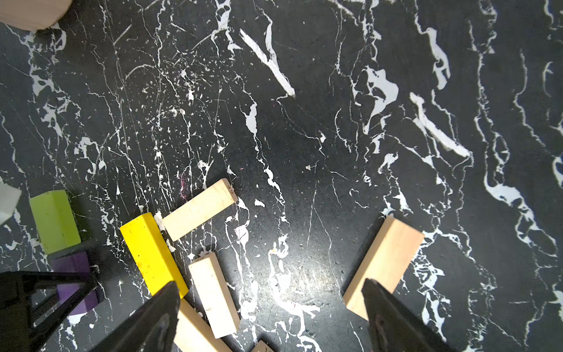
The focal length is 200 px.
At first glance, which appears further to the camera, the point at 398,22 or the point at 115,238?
the point at 115,238

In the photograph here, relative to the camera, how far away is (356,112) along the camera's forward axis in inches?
7.39

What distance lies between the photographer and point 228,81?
20.0 centimetres

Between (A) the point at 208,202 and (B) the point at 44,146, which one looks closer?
(A) the point at 208,202

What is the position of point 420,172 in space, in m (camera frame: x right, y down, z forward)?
(0.138, -0.005, 0.184)

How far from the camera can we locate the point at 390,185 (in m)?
0.188

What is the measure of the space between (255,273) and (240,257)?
2.3 centimetres

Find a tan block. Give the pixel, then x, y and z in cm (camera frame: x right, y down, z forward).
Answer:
(383, 262), at (10.0, 7.0, 17.7)

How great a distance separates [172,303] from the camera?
8.2 centimetres

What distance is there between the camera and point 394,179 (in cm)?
18.7

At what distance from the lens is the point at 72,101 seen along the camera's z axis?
0.220 m

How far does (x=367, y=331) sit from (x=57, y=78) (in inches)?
16.50

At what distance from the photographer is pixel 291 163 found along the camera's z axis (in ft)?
0.646

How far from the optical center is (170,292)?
81 millimetres

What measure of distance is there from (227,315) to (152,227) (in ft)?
0.376

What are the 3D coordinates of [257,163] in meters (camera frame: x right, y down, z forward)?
(-0.016, -0.014, 0.201)

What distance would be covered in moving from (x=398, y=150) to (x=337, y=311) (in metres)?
0.160
